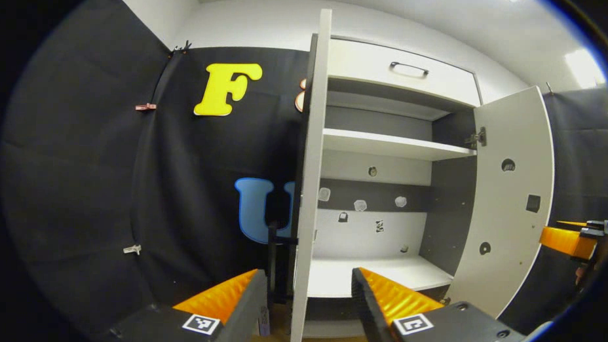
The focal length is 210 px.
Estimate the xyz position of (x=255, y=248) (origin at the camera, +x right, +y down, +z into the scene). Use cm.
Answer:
(-19.9, 35.6, 79.8)

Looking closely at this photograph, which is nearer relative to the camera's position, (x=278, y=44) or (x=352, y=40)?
(x=352, y=40)

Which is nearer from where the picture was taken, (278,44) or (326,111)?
(326,111)

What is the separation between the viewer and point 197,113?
76.7cm

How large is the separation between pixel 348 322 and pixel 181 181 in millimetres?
815

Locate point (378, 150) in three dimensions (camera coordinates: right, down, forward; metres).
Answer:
(0.222, -0.071, 0.608)

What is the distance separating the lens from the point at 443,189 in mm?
631

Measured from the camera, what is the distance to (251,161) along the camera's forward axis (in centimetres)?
80.7

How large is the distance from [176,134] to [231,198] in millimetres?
377

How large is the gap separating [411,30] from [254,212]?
1.68 metres

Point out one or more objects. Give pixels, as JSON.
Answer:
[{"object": "bare white shelves", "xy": [388, 145]}]

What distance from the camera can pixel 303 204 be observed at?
0.19 meters

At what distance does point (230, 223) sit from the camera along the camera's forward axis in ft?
2.58

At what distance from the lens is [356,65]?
44.8cm

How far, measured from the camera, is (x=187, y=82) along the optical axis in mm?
762

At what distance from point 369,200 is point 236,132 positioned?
589 mm

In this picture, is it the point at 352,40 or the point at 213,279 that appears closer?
the point at 352,40

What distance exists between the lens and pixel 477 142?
0.44 m
